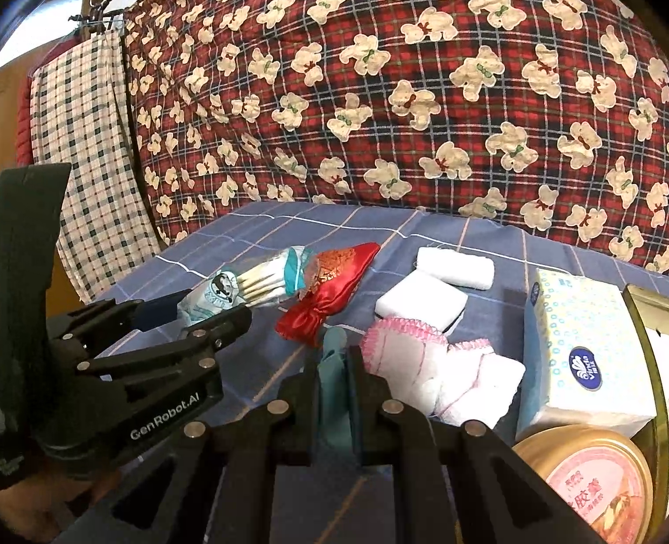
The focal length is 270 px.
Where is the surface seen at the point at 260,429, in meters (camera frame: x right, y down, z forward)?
(-0.020, 0.043, 0.063)

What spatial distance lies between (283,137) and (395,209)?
23.6 cm

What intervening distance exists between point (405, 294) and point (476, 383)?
9.4cm

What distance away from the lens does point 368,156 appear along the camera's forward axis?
0.394 meters

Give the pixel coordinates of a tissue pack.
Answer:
(587,346)

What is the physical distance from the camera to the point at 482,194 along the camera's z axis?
343 millimetres

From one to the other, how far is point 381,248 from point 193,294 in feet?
0.737

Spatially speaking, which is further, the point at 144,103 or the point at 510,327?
the point at 144,103

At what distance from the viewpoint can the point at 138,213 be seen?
2.362 feet

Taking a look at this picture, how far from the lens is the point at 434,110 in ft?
0.989

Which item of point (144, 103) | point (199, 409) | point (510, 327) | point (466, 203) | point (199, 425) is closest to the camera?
point (199, 425)

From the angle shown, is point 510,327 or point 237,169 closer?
point 510,327

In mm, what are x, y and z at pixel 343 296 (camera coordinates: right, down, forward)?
(7, 20, 224)

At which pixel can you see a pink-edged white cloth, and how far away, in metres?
(415, 359), 0.131 metres

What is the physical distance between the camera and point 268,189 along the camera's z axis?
0.567 meters

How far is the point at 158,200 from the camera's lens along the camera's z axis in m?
0.729

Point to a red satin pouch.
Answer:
[332,284]

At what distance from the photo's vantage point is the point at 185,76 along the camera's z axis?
431 millimetres

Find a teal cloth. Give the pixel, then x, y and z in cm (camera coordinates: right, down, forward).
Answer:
[334, 377], at (0.0, 4.3, 10.6)

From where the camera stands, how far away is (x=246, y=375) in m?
0.186

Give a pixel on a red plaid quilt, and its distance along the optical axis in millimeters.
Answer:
(415, 90), 296 millimeters

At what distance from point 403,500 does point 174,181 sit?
2.872 ft

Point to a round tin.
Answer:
(592, 478)
